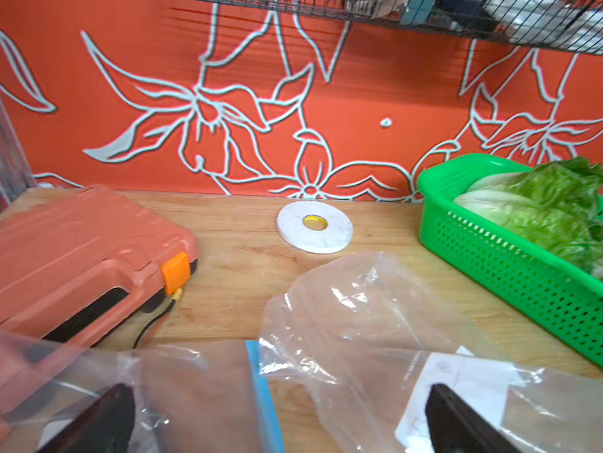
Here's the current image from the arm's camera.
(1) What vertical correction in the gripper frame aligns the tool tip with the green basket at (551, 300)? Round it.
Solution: 5 inches down
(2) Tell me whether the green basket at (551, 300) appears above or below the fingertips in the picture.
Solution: above
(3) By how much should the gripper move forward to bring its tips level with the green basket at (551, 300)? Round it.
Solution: about 8 inches
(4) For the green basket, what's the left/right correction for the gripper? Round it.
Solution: 12 inches to the right
